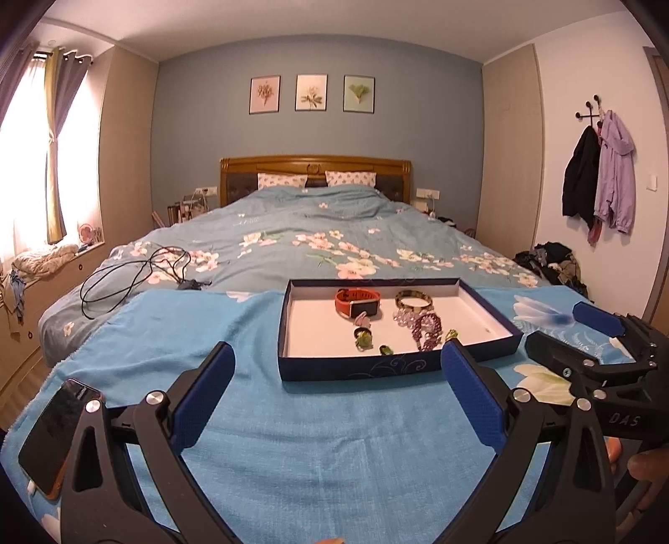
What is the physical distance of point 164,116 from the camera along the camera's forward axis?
75.94 inches

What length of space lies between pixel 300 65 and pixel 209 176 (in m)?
1.418

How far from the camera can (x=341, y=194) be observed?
1970 mm

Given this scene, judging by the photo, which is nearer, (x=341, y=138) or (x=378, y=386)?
(x=378, y=386)

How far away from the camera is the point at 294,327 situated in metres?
0.328

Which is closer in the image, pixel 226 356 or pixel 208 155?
pixel 226 356

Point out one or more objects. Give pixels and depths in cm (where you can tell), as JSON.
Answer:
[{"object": "gold bangle", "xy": [413, 300]}, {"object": "orange smartwatch", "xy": [358, 302], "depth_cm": 34.4}, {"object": "dark blue tray", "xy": [360, 370], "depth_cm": 24.0}, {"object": "purple beaded bracelet", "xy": [427, 331]}, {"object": "phone", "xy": [57, 435]}, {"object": "wooden headboard", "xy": [316, 168], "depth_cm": 218.0}]

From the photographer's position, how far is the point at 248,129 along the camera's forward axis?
208.9 cm

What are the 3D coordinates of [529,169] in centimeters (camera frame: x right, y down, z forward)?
(160.9, -83.6, 158.6)

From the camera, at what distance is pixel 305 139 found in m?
2.162

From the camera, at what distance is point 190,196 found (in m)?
2.260

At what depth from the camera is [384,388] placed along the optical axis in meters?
0.233

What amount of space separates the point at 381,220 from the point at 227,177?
62.39 inches

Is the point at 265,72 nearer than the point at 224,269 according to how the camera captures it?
No

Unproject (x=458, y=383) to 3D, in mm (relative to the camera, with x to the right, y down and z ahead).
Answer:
(49, 46, 89)

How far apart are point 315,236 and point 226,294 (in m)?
0.551

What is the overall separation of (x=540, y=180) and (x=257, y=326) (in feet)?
7.305

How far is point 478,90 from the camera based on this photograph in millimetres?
1969
